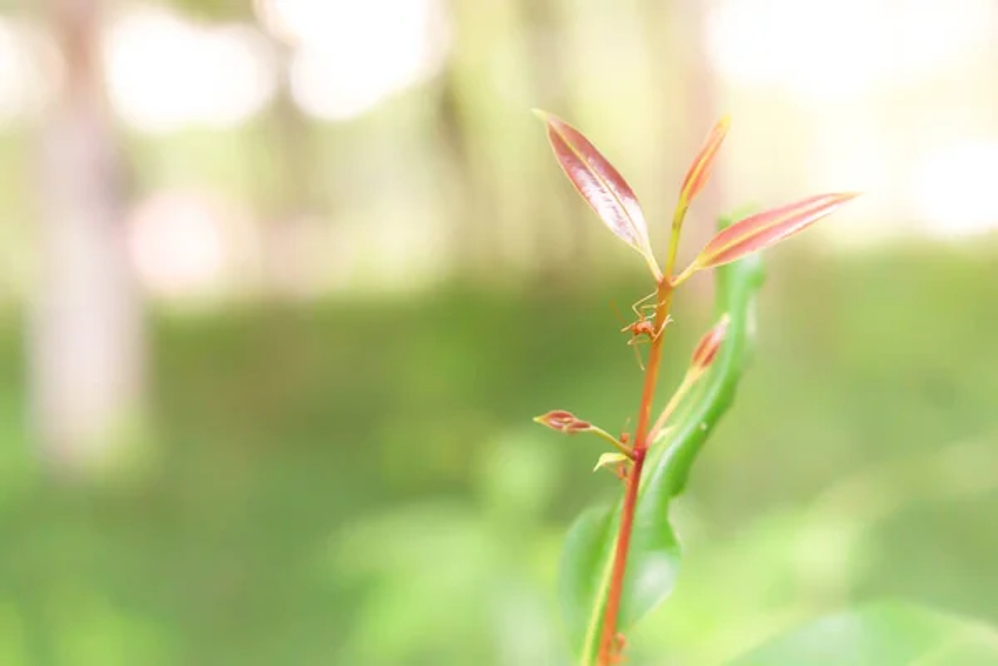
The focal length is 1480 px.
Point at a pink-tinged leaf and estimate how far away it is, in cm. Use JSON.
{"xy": [767, 228], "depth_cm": 29.3}
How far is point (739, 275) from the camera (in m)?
0.316
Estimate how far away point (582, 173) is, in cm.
29.5
